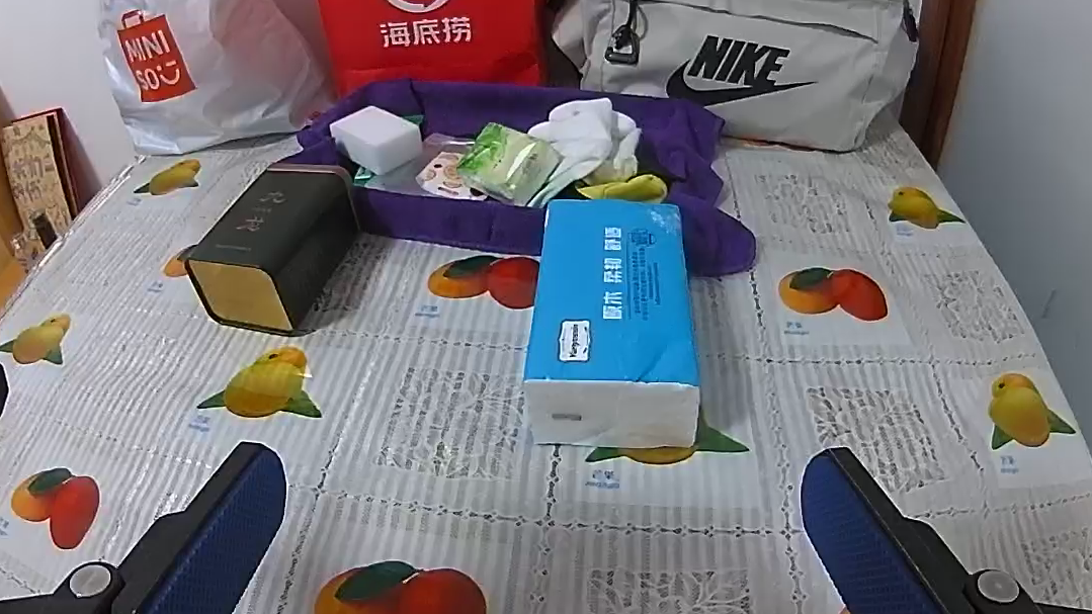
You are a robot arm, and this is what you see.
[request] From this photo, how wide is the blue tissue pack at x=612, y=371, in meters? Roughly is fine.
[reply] Around 0.08 meters.
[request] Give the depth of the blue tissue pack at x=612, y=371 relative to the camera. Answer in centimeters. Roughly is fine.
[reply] Around 30 centimeters.
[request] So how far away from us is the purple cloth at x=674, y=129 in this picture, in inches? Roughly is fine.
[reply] Around 21 inches.
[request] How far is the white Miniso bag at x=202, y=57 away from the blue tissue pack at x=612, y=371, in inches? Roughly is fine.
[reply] Around 20 inches.
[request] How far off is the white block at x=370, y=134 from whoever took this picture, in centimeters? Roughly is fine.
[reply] Around 53 centimeters.
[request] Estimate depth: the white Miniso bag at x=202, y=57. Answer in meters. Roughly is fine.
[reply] Around 0.52 meters.
